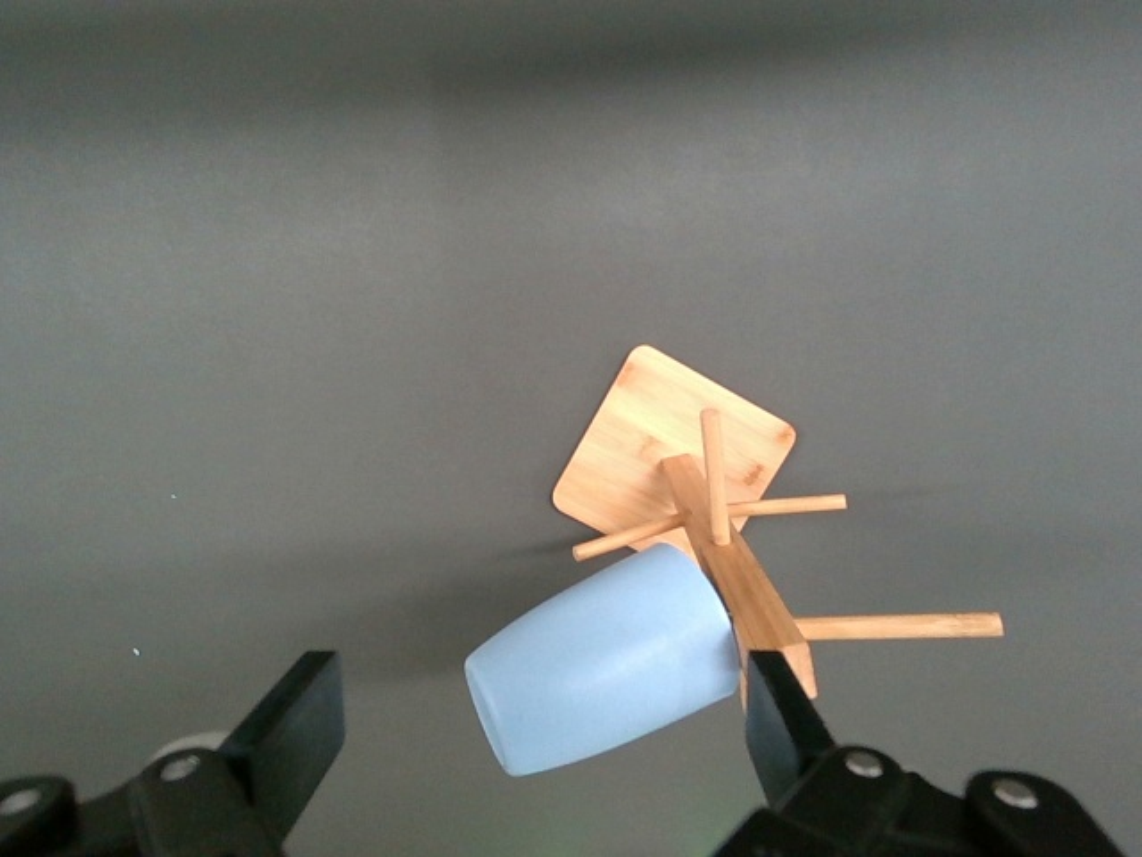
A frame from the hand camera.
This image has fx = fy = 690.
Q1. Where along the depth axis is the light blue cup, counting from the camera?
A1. 11.5 inches

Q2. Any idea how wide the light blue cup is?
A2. 2.7 inches

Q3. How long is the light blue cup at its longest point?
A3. 4.5 inches

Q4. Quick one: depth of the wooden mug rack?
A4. 23.5 inches

